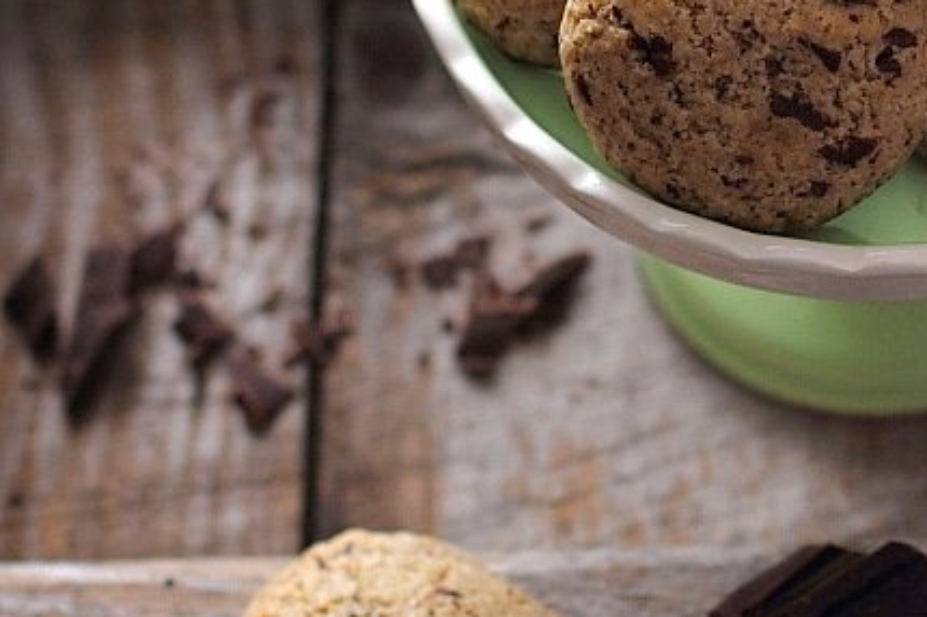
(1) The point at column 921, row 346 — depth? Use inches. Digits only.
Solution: 23.0
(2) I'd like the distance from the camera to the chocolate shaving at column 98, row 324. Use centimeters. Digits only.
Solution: 60.6
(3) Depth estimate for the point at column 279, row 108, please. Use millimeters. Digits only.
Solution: 634
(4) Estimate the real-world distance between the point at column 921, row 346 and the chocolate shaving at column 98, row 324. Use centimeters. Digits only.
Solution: 15.0
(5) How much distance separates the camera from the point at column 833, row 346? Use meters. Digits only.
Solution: 0.583
